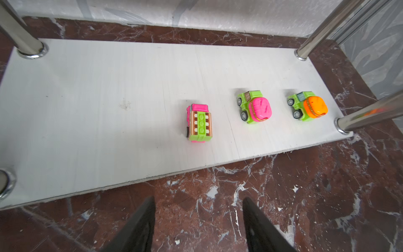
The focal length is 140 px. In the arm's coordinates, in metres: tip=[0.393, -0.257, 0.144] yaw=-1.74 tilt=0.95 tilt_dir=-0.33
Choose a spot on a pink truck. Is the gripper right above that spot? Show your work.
Pink truck: pixel (199, 123)
Going straight down, the gripper lands at: (180, 204)
Error right in the image: about 0.007 m
Error up in the image: about 0.075 m
Image right, in the arm's axes = (cos(yaw), sin(yaw)) = (cos(-1.74), sin(-1.74)) = (-0.168, -0.986)
Image up, in the arm's axes = (-sin(yaw), cos(yaw)) = (0.986, -0.168)
Move = error right * image right + error up * image up = 0.007 * (-0.168, -0.986) + 0.075 * (0.986, -0.168) = (0.073, -0.020) m
New position = tip + move = (0.393, -0.257) + (0.073, -0.020) = (0.466, -0.277) m
Distance to move = sqrt(0.073^2 + (-0.020)^2) = 0.076 m
Lined up (within 0.02 m)? 0.076 >= 0.02, so no
